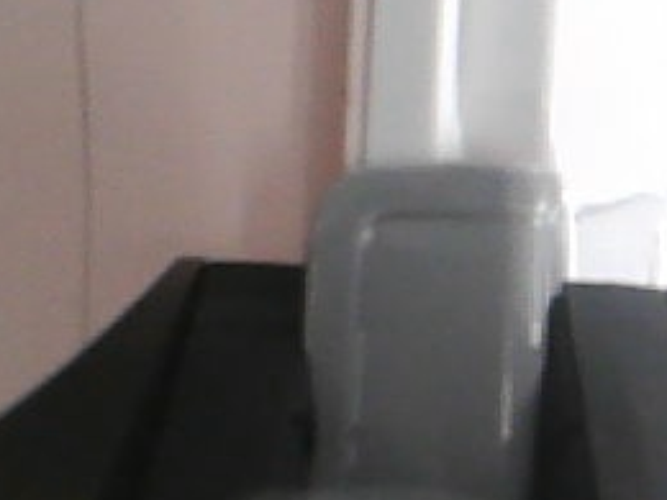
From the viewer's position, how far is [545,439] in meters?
0.101

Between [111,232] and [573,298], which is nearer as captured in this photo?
[573,298]

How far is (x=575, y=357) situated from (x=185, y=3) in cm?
6.4

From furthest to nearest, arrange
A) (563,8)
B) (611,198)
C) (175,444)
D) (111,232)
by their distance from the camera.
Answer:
1. (611,198)
2. (111,232)
3. (563,8)
4. (175,444)

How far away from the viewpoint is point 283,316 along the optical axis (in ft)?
0.341

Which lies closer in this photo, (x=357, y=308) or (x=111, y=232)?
(x=357, y=308)

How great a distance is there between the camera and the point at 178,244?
137mm

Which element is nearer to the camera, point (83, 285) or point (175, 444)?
point (175, 444)

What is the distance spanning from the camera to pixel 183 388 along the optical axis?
0.096 m

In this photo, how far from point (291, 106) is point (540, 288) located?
3.8 centimetres

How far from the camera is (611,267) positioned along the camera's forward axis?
194 mm

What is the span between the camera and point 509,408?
10.0 cm

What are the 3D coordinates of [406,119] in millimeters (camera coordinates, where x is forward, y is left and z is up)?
(109, -6, 11)

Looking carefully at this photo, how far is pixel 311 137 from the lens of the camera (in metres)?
0.128

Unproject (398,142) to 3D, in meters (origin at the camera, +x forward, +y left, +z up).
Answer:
(0.108, -0.006, 0.009)

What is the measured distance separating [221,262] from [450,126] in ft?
0.076

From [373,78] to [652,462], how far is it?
4.2 centimetres

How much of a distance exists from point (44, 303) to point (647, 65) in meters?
0.106

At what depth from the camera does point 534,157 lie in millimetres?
107

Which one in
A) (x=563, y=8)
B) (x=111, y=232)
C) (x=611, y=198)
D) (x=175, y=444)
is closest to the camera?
(x=175, y=444)

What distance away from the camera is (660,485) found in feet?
0.280

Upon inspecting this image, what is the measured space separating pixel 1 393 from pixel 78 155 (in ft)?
0.095

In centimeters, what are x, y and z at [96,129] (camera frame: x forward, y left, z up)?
(14.5, 2.7, 1.4)
